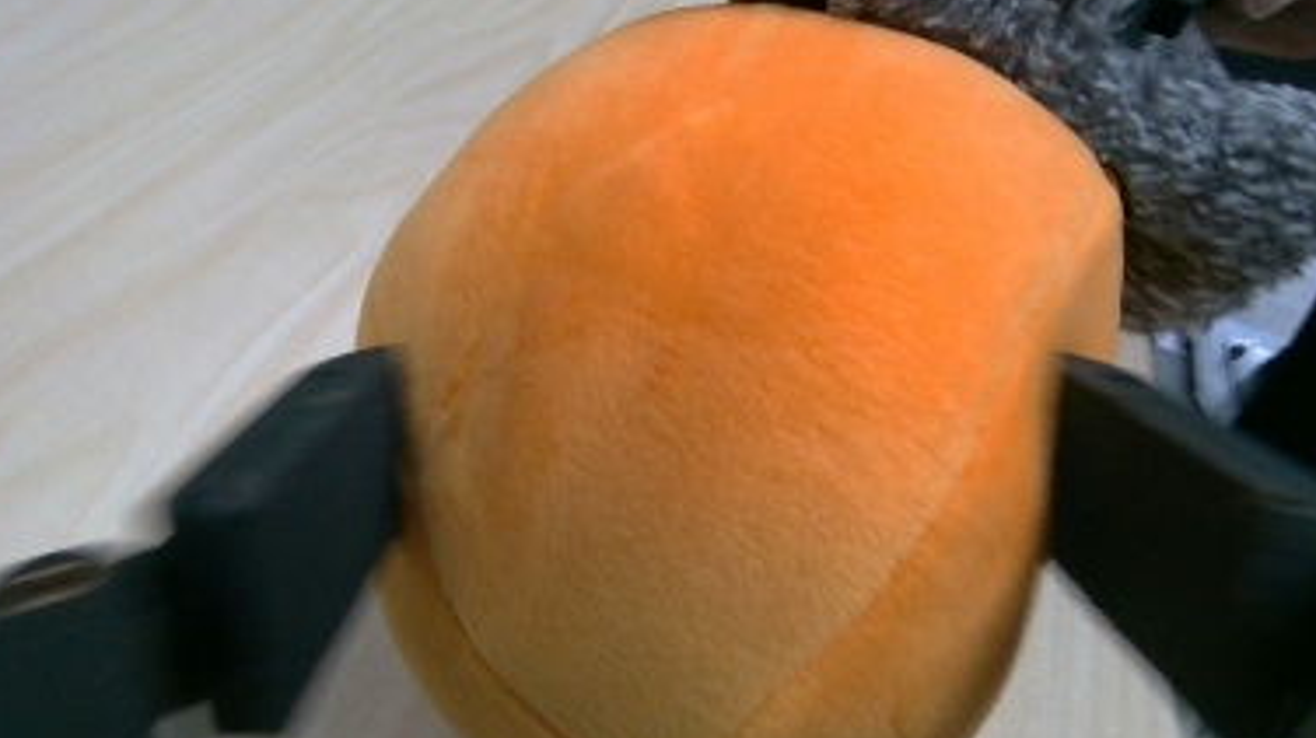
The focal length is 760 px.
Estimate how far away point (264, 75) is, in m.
0.247
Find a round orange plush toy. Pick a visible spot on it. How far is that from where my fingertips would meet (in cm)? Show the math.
Where the fingertips would meet: at (705, 386), depth ~ 11.4 cm
Round orange plush toy: at (747, 274), depth ~ 7.4 cm
Forward = object depth - fingertip depth = 7.4 - 11.4 = -4.0 cm
Right of the fingertips ~ 0.1 cm
Down from the fingertips ~ -1.3 cm
Total distance = sqrt(forward**2 + right**2 + down**2) = sqrt((-4.0)**2 + 0.1**2 + (-1.3)**2) = 4.2 cm
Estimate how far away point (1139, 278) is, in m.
0.123
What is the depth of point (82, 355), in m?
0.174
